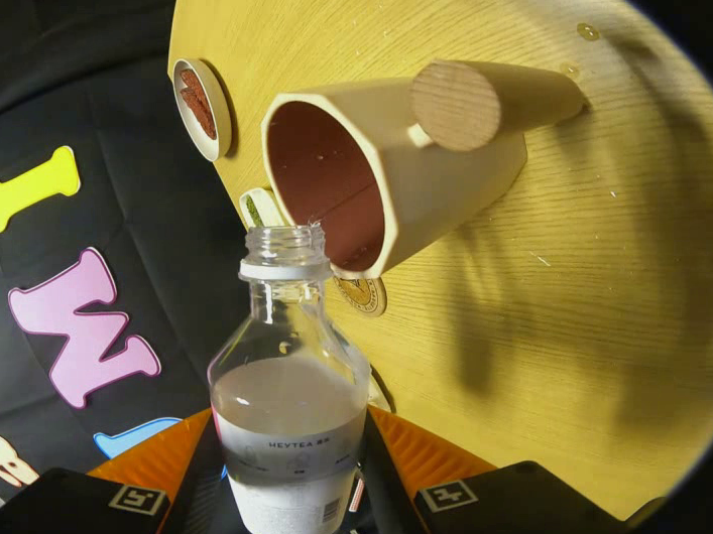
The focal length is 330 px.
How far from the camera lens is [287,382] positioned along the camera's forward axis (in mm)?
98

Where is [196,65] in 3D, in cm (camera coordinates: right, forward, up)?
(-20.8, 34.5, 33.5)

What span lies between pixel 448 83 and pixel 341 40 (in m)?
0.209

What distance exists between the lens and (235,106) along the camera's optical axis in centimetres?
38.5

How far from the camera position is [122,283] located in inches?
22.64

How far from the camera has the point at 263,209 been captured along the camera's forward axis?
1.571ft

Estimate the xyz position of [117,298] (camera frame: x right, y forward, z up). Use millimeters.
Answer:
(-503, 566, -76)

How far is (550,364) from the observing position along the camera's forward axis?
0.743 feet

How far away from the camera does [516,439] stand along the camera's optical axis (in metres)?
0.290

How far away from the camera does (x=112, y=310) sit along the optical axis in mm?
557

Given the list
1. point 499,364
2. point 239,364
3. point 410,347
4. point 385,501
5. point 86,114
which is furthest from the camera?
point 86,114

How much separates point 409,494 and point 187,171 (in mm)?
794

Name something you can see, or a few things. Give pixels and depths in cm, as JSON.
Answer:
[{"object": "bottle", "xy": [290, 405], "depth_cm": 9.5}]

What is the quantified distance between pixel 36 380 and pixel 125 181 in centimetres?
59.3

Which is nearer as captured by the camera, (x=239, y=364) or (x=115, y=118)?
(x=239, y=364)

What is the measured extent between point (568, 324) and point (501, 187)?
123 mm

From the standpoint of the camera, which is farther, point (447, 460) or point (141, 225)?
point (141, 225)

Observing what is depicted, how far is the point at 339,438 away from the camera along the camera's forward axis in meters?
0.100
